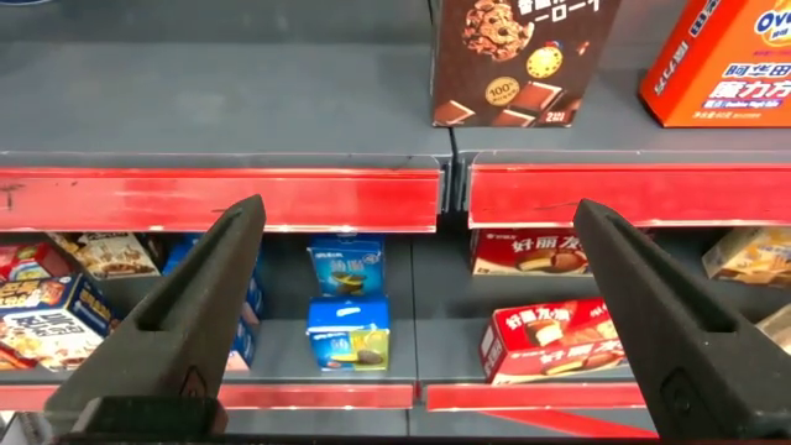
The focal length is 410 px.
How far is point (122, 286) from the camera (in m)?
0.592
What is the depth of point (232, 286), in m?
0.098
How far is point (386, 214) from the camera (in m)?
0.243
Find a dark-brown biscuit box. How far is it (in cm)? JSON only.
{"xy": [517, 47], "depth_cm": 20.8}
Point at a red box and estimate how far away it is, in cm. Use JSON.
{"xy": [553, 339], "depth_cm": 46.8}
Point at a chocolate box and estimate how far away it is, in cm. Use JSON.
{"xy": [512, 251], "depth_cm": 59.6}
